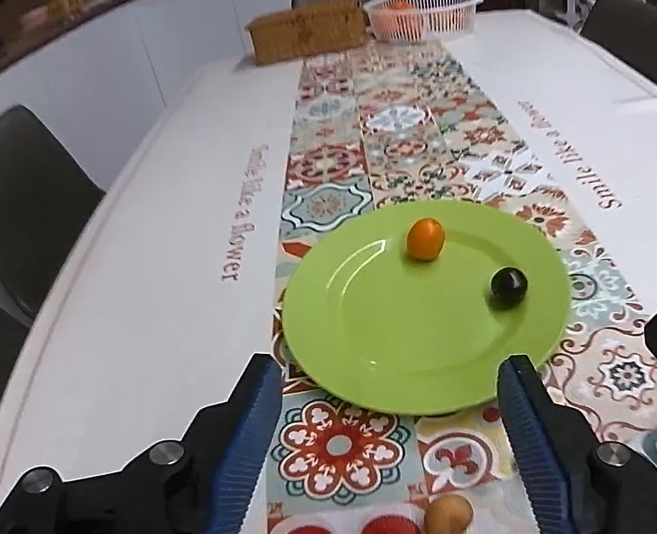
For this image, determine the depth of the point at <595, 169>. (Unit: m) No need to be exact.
Around 0.44 m.

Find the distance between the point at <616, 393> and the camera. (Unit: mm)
That's 258 mm.

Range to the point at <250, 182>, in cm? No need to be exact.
Somewhere near 57 cm.

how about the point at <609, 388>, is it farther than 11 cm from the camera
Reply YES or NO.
YES

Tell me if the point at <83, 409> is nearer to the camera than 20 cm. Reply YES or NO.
NO

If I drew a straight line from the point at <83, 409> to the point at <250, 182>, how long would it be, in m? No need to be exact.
That's roughly 0.34 m.

